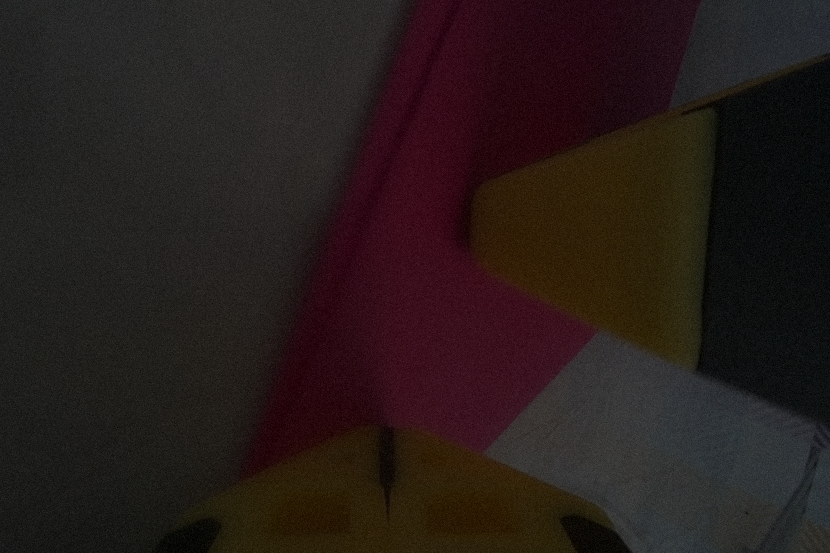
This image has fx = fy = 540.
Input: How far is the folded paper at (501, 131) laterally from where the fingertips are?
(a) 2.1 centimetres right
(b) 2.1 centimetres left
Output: (a) 2.1 centimetres right
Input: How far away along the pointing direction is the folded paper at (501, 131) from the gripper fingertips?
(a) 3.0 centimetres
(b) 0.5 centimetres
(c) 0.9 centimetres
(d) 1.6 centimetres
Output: (a) 3.0 centimetres
